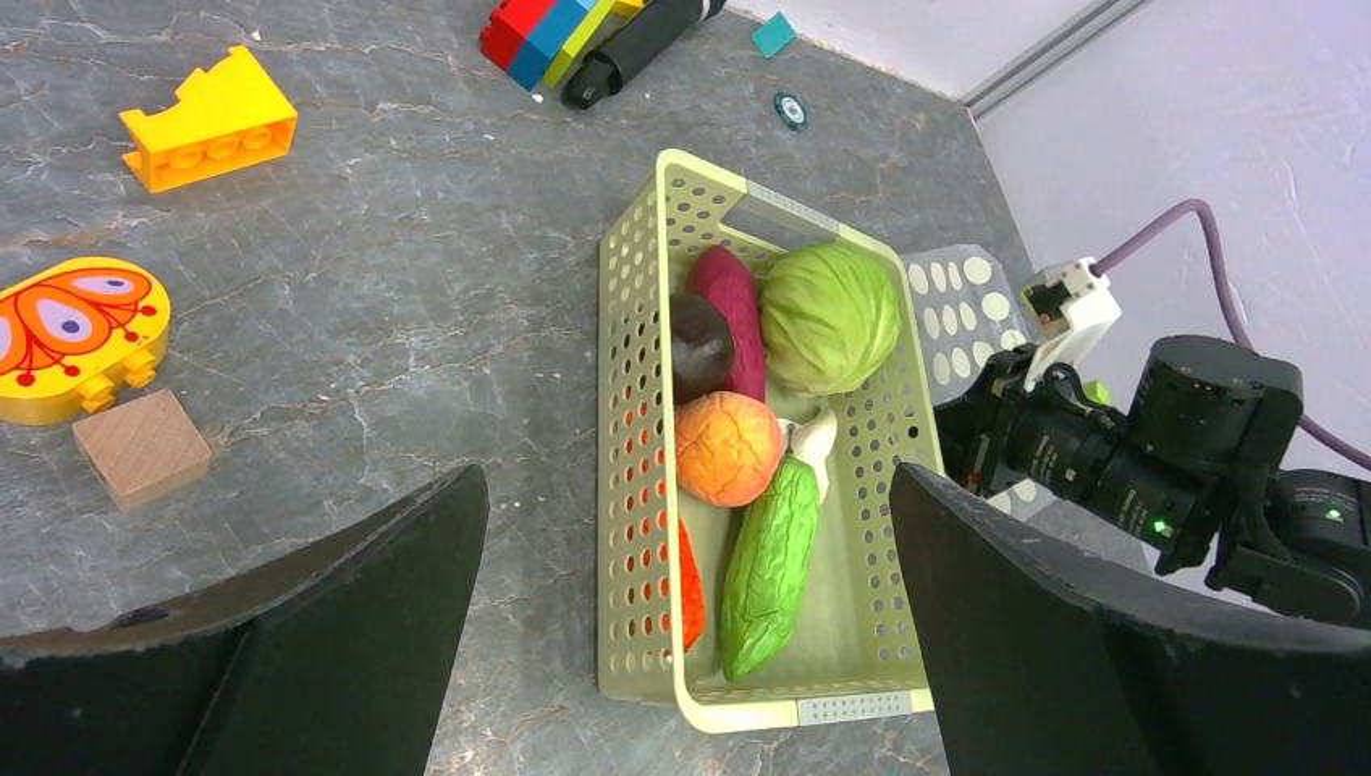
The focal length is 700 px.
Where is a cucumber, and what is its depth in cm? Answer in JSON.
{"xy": [771, 558], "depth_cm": 38.4}
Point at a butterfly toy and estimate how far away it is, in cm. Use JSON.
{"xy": [65, 332], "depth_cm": 24.1}
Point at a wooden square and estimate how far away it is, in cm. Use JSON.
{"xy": [143, 445], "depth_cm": 24.6}
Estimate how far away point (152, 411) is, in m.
0.250
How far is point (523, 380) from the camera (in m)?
0.378
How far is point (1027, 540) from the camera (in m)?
0.097
